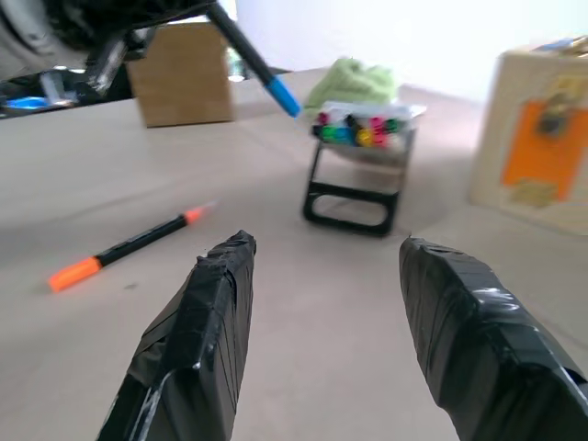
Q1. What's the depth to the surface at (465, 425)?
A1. 65 millimeters, roughly.

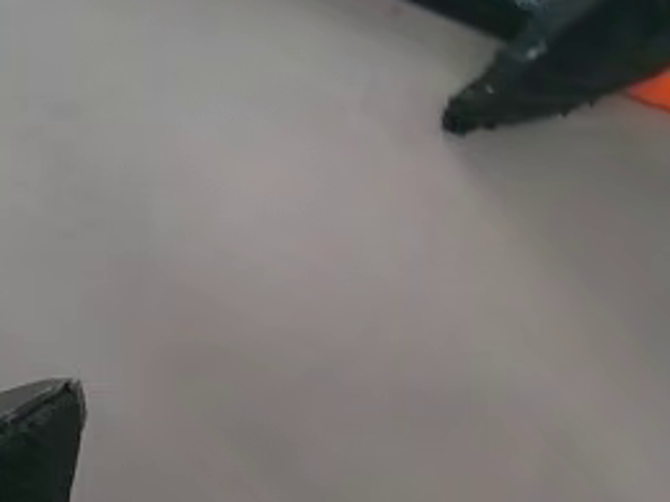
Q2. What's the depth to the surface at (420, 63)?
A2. 223 millimeters, roughly.

